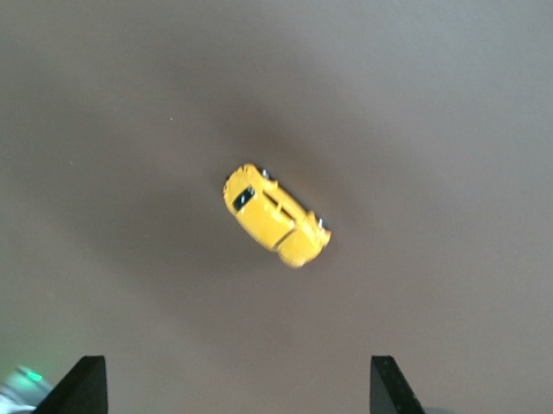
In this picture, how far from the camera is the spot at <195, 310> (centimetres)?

It's roughly 47.5 cm from the lens.

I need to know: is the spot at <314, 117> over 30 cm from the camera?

Yes

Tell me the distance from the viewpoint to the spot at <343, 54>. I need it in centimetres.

Depth: 35.6 cm.

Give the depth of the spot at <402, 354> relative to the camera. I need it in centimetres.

Roughly 45.7 cm from the viewpoint.

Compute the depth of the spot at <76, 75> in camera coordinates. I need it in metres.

The camera is 0.396 m from the spot at <76, 75>.

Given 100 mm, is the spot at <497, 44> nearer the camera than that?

No

